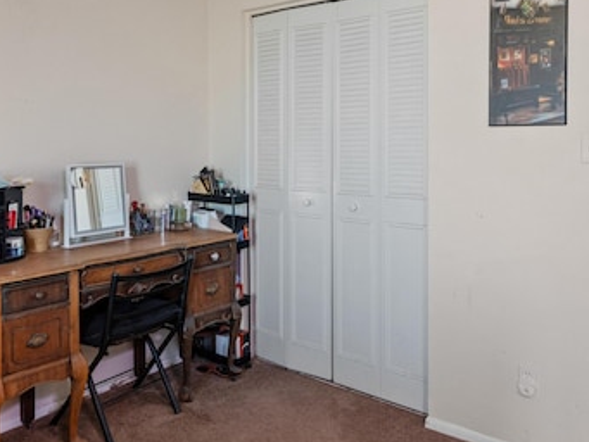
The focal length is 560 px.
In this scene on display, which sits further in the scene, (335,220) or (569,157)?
(335,220)

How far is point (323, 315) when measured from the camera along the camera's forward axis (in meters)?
3.15

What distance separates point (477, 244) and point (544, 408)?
2.34 ft

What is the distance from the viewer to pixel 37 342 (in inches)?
91.6

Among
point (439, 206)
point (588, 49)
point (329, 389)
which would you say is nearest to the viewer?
point (588, 49)

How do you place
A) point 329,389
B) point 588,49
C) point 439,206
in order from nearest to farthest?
point 588,49 < point 439,206 < point 329,389

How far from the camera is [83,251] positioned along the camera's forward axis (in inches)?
106

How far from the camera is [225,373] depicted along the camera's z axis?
3251 mm

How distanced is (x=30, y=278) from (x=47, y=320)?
0.62ft

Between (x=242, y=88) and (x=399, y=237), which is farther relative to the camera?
(x=242, y=88)

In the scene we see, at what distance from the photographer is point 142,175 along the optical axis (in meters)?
3.27

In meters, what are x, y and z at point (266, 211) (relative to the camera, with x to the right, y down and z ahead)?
(-0.15, -0.06, 3.38)

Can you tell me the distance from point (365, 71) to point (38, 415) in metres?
2.31

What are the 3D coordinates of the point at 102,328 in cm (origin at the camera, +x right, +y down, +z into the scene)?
(-83, 47, 259)

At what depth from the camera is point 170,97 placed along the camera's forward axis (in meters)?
3.36

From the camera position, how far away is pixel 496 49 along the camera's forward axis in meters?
2.23

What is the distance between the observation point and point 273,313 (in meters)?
3.41

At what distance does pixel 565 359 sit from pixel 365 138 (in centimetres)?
140

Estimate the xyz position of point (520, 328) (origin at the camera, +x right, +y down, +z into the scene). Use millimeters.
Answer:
(948, 450, 2267)

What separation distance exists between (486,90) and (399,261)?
3.14 feet

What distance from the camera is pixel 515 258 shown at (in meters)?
2.26

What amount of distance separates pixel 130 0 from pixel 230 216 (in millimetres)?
1313
